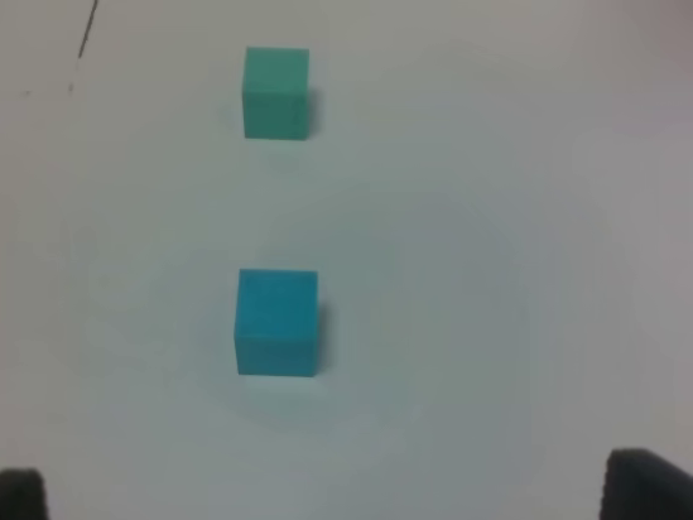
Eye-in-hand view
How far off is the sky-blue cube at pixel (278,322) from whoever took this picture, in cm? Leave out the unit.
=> 37.5
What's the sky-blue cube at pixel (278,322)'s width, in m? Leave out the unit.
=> 0.041
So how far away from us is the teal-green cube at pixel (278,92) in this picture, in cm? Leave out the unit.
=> 47.5
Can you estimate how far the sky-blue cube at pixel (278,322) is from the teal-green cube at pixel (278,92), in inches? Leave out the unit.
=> 6.8
